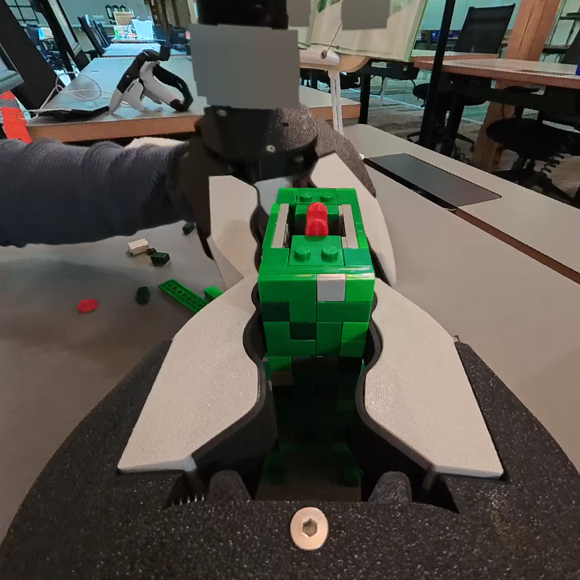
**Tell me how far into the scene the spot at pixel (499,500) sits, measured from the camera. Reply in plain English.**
I'd estimate 0.052 m.

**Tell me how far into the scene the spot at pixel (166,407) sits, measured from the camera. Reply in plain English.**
I'd estimate 0.074 m.

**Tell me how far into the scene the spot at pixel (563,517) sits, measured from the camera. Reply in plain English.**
I'd estimate 0.049 m.

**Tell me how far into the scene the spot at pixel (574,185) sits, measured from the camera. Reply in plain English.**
I'd estimate 2.240 m.

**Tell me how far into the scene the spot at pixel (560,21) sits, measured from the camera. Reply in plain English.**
I'd estimate 3.750 m.

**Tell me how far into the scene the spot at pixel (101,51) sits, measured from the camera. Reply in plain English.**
I'd estimate 3.290 m.

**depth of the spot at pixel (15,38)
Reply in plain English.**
It's 1.003 m away.

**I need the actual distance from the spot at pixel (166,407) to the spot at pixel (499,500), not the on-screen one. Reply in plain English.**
~0.069 m

